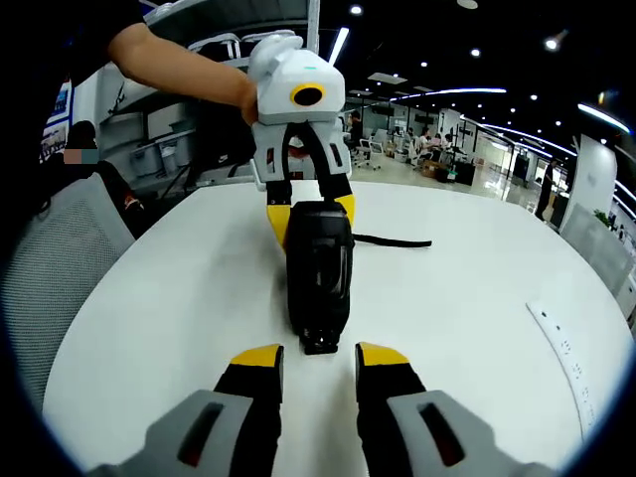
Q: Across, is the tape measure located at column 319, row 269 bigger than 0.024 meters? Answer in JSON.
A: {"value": true}
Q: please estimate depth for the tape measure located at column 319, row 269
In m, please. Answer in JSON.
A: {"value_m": 0.131}
